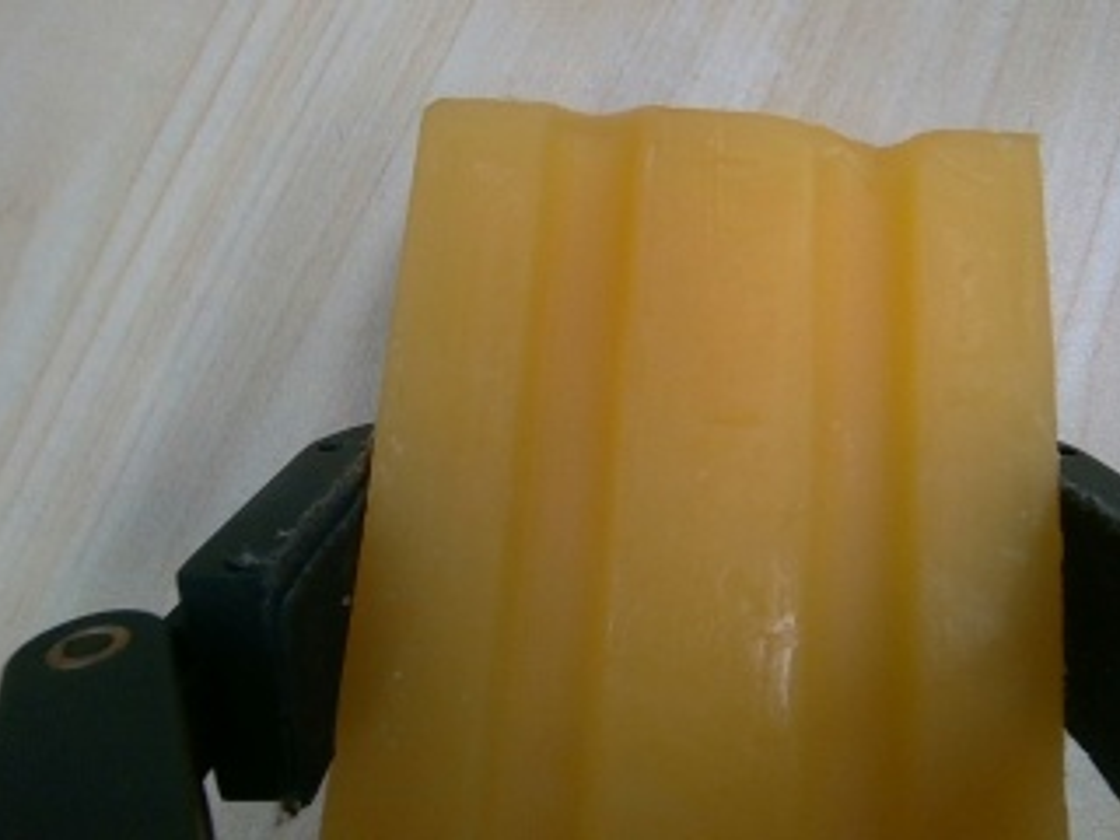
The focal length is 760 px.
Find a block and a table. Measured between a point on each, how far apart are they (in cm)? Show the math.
Block: pixel (715, 509), depth ≈ 6.8 cm
Table: pixel (85, 264), depth ≈ 11.8 cm
Difference across the image ≈ 9.7 cm
Depth difference = 11.8 - 6.8 = 5.0 cm
Distance = √(difference across the image² + depth difference²) = √(9.7² + 5.0²) = 10.9 cm
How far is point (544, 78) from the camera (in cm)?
12.2
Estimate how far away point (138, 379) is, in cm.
11.4
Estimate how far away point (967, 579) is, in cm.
6.8
